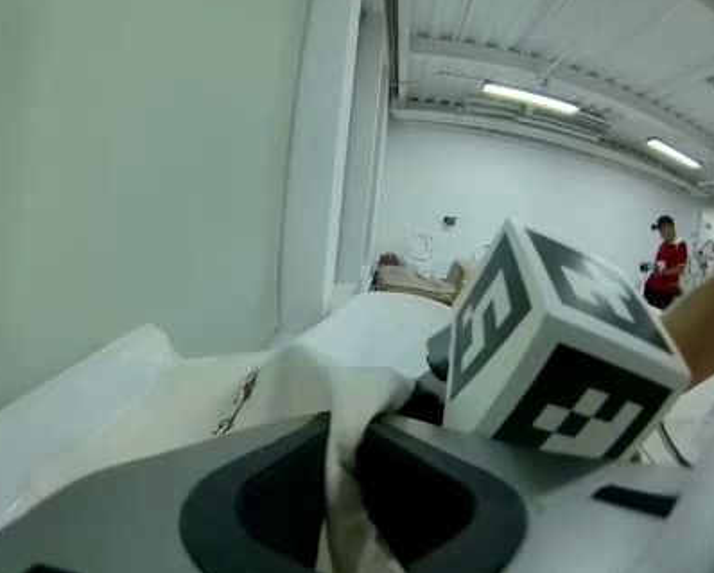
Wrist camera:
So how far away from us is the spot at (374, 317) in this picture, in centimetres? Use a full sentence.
From the lens, the spot at (374, 317) is about 160.2 centimetres away.
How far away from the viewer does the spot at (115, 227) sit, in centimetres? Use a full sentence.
In this image, the depth of the spot at (115, 227) is roughly 31.4 centimetres.
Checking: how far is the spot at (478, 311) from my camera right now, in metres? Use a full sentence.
The camera sees the spot at (478, 311) at a depth of 0.112 metres.
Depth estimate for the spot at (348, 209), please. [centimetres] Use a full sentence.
From the viewpoint of this photo, the spot at (348, 209) is 203.9 centimetres away.
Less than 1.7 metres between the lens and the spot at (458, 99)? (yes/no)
No.
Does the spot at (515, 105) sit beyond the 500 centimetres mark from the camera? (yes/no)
No.
